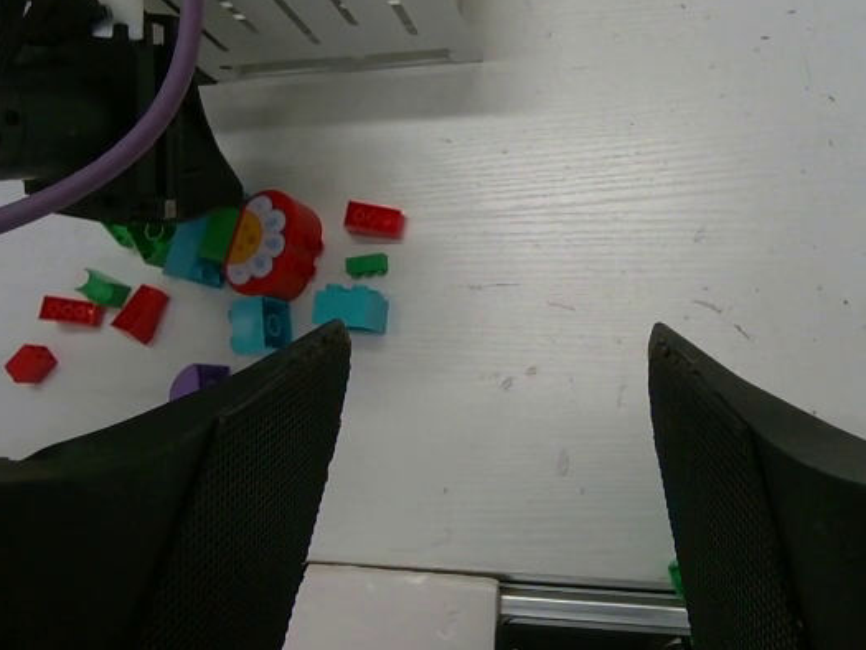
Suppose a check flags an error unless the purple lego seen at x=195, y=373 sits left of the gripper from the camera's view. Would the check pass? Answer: Yes.
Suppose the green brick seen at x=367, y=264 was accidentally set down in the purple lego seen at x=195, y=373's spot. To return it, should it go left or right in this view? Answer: Right.
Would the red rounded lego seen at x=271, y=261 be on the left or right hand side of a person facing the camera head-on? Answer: Right.
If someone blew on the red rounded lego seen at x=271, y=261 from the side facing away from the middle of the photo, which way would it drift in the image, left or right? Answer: Right.
